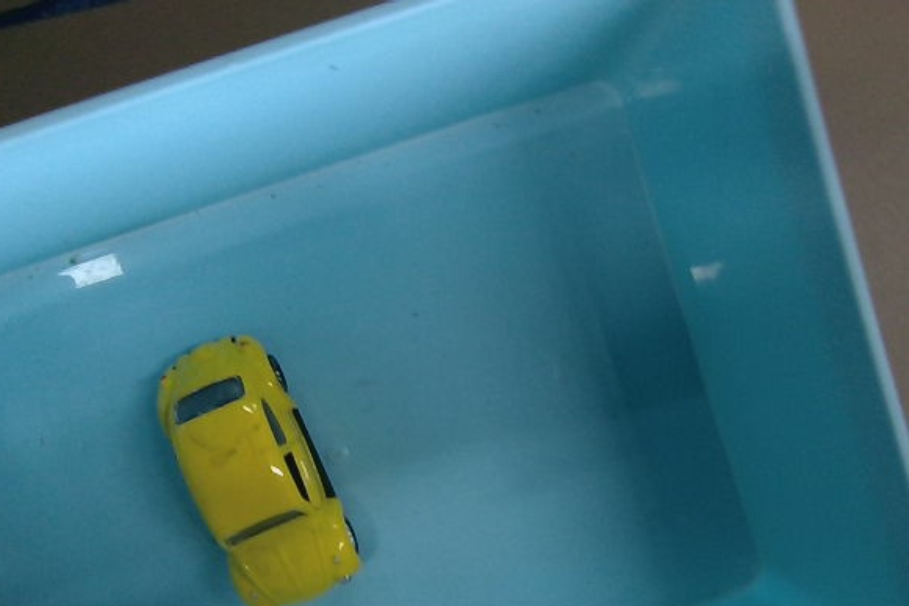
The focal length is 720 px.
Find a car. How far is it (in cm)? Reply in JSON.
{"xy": [232, 423], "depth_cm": 26.1}
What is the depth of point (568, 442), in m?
0.298
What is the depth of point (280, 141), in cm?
25.3
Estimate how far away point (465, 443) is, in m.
0.297
